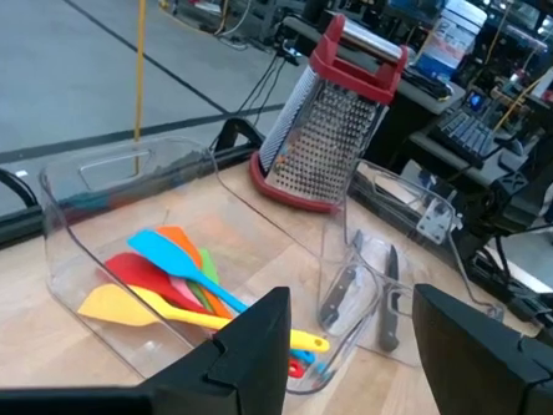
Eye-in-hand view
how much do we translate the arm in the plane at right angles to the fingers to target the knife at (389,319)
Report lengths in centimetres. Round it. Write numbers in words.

right by seven centimetres and down by seventeen centimetres

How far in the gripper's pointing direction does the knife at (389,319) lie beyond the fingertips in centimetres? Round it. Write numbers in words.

twenty-six centimetres

